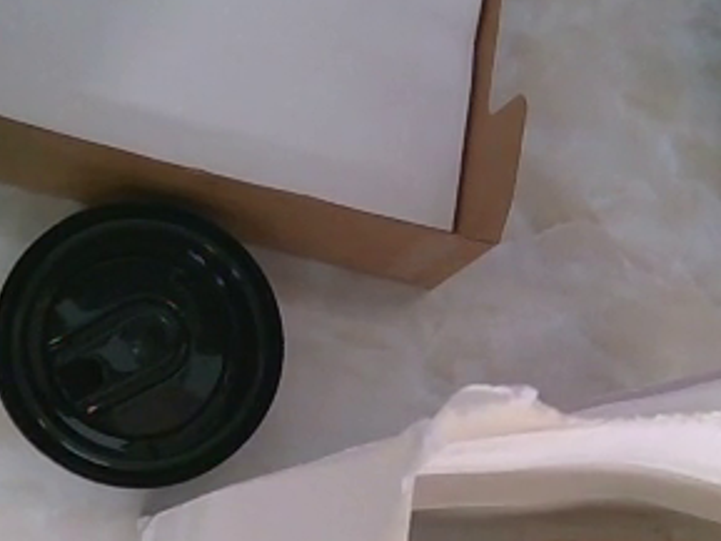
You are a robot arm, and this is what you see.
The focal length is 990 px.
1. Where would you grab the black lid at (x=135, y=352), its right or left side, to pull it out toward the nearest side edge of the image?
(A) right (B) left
(B) left
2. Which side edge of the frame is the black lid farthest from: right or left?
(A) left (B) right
(B) right
